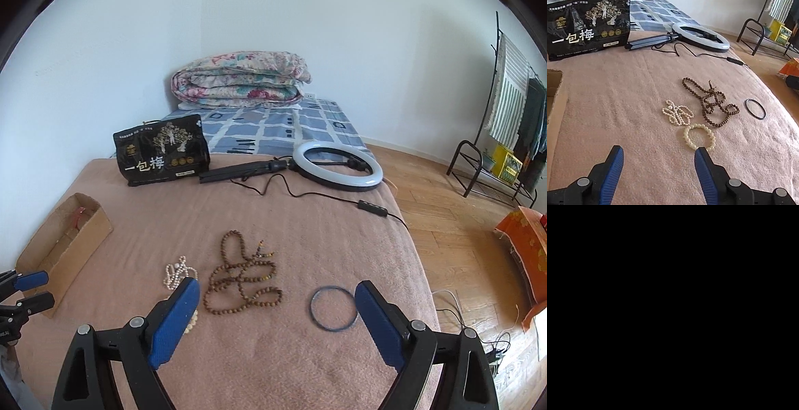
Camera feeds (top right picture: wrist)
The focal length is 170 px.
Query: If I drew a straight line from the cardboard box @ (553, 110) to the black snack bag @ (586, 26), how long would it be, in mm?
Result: 270 mm
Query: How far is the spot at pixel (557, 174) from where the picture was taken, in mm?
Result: 173 mm
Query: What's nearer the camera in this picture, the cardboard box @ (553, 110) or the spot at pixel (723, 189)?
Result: The spot at pixel (723, 189)
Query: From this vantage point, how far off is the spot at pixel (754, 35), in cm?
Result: 210.5 cm
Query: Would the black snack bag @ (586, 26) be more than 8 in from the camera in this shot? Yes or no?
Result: Yes
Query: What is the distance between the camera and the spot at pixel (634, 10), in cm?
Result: 82.1 cm
